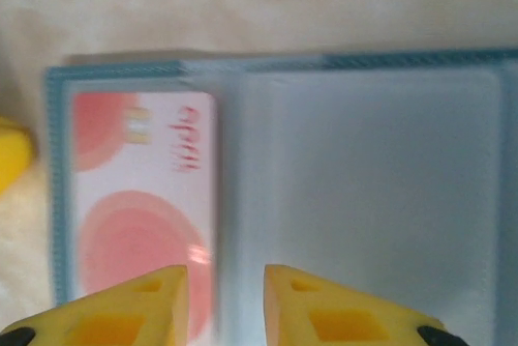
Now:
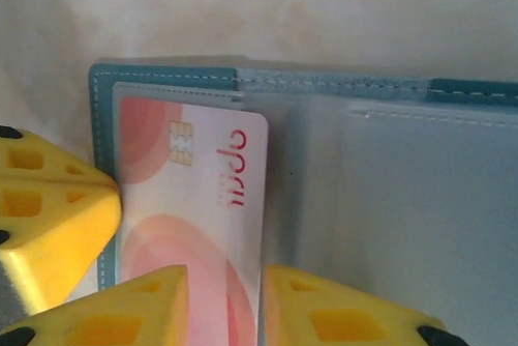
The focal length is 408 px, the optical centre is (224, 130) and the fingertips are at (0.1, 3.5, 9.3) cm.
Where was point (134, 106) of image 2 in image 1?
[89, 99]
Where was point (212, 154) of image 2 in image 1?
[166, 131]
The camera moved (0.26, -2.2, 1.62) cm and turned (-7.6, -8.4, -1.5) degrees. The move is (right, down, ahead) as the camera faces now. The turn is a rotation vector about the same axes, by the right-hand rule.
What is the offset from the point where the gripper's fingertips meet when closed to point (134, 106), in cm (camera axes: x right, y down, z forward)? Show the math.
Match in image 1: (89, 99)
Lens distortion: small
Without the rotation = (89, 99) rotated by (7.6, 8.4, 1.5) degrees = (152, 43)
Disparity in y = 43 - 106 = -63 px
Pixels from centre = 43 - 130 = -87 px
Depth = (focal length * move down - pixels from centre * move ahead) / disparity = (408 * (-2.2) - (-87) * 1.62) / (-63) = (-897.6 - (-140.94)) / (-63) = -756.66 / (-63) = 12.0 cm
Right of the camera = (x - centre x) * depth / focal length = (134 - 224) * 12.0 / 408 = -2.6 cm
Down from the camera = (y - centre y) * depth / focal length = (106 - 130) * 12.0 / 408 = -0.7 cm
From the fingertips = (right, down, depth) - fingertips = (-2.6, -0.7, 12.0) - (0.1, 3.5, 9.3) = (-2.7, -4.2, 2.7) cm
If I closed now, would that point be between the fingertips? no
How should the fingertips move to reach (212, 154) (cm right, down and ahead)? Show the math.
Match in image 1: (166, 131)
Lens distortion: small
Without the rotation = (166, 131) rotated by (7.6, 8.4, 1.5) degrees = (227, 76)
Disparity in y = 76 - 154 = -78 px
Pixels from centre = 76 - 130 = -54 px
Depth = (focal length * move down - pixels from centre * move ahead) / disparity = (408 * (-2.2) - (-54) * 1.62) / (-78) = (-897.6 - (-87.48)) / (-78) = -810.12 / (-78) = 10.4 cm
Right of the camera = (x - centre x) * depth / focal length = (212 - 224) * 10.4 / 408 = -0.3 cm
Down from the camera = (y - centre y) * depth / focal length = (154 - 130) * 10.4 / 408 = 0.6 cm
From the fingertips = (right, down, depth) - fingertips = (-0.3, 0.6, 10.4) - (0.1, 3.5, 9.3) = (-0.4, -2.9, 1.1) cm
If I closed now, would that point be between the fingertips? no
